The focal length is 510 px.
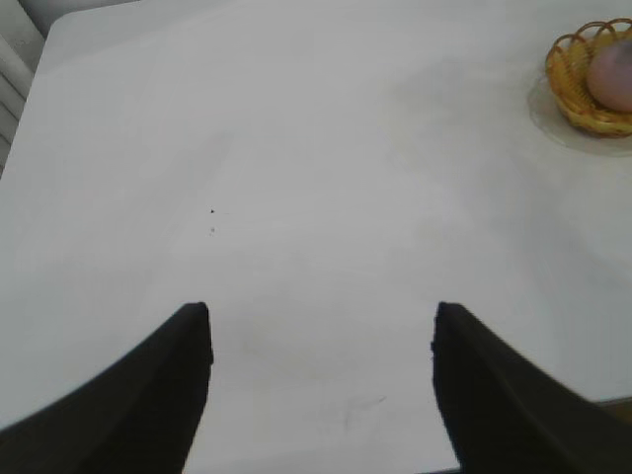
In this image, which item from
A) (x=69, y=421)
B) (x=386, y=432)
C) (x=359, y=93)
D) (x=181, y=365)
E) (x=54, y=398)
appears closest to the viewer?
(x=69, y=421)

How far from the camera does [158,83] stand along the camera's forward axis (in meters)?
0.540

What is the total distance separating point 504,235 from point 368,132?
155 mm

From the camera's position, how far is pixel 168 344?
9.7 centimetres

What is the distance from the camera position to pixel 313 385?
0.346 m

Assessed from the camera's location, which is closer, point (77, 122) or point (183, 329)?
point (183, 329)

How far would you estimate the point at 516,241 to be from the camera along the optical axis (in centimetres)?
39.6

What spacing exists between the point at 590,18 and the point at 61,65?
57.4 cm

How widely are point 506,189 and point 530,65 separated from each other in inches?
6.38

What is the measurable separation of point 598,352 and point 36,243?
44.0cm

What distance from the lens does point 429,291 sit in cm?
37.8

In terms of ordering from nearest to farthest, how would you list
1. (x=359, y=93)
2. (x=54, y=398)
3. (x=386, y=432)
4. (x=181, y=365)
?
1. (x=181, y=365)
2. (x=386, y=432)
3. (x=54, y=398)
4. (x=359, y=93)

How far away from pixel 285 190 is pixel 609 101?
281 millimetres

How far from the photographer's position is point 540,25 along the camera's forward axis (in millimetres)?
543

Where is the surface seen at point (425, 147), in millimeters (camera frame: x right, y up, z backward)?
(92, 68, -459)

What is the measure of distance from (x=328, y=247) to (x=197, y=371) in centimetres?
29.9

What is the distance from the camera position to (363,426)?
1.081ft

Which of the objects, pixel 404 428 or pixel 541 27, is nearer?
pixel 404 428

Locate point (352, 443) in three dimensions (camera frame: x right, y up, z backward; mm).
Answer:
(19, -139, -324)

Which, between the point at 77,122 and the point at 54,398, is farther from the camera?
the point at 77,122

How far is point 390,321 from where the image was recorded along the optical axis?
36.8 centimetres

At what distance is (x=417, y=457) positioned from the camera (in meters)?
0.316

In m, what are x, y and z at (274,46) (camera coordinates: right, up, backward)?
(-0.053, 0.193, -0.559)
